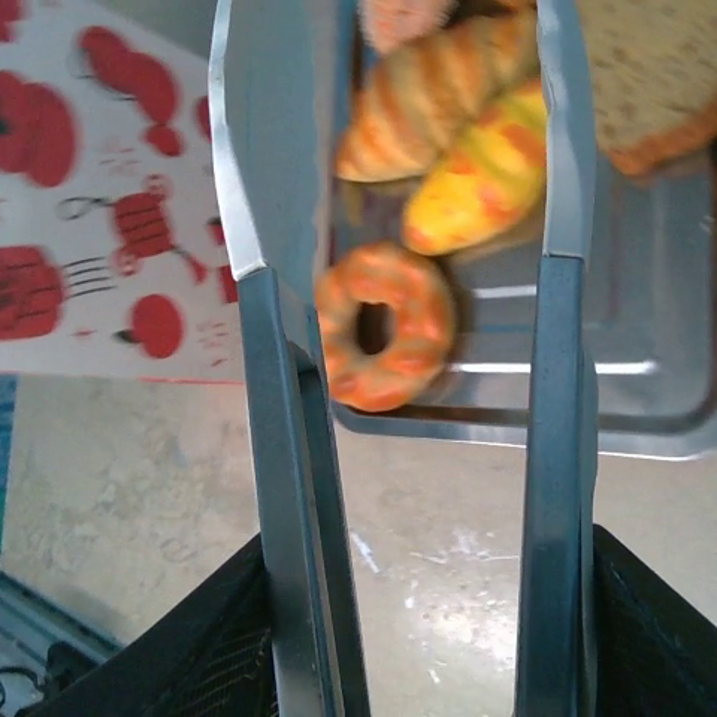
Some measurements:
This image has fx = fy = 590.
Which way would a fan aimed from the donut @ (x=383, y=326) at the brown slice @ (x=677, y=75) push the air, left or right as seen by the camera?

right

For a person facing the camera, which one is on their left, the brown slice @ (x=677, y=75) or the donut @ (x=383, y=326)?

the brown slice

